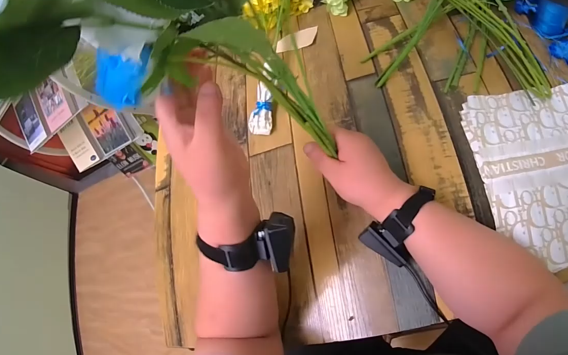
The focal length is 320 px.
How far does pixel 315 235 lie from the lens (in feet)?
1.55

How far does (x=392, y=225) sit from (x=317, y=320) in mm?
190

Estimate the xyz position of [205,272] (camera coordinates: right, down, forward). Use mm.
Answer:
(-94, 108, 348)

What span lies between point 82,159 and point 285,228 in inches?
45.75

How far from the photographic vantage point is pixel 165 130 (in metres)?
0.29

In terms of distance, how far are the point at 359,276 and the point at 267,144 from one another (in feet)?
0.90

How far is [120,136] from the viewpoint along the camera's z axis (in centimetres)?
103.7

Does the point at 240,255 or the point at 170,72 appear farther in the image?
the point at 240,255

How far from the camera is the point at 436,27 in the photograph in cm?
48.6

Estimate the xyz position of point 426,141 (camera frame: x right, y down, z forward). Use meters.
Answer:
(0.212, -0.054, 0.438)

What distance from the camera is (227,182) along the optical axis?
0.29m

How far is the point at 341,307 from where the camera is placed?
424 millimetres

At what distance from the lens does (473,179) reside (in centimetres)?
39.1

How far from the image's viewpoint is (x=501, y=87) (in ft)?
1.32

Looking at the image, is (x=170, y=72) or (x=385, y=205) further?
(x=385, y=205)

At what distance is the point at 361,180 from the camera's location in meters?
0.37

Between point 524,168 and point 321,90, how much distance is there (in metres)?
0.36

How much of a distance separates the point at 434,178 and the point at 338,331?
263 mm

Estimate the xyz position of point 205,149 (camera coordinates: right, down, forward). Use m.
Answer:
(-0.070, -0.024, 0.273)

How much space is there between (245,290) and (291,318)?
141 millimetres
